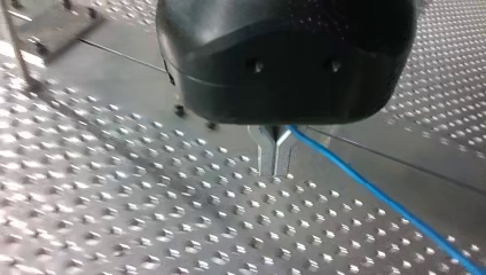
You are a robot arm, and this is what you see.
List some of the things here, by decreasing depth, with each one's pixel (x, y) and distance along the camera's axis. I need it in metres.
1. metal plate: [52, 31], 0.346 m
2. black bolt: [41, 48], 0.321 m
3. black bolt: [211, 125], 0.312 m
4. black bolt: [179, 109], 0.311 m

